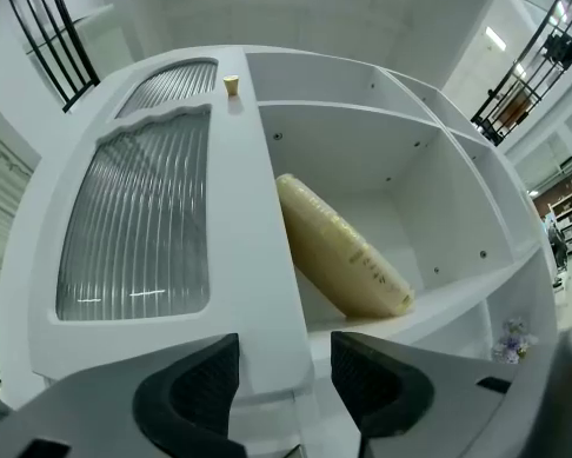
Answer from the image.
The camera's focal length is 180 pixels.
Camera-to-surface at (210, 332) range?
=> 10.0 centimetres
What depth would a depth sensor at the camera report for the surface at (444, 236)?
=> 33.6 centimetres
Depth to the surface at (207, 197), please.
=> 14.3 centimetres
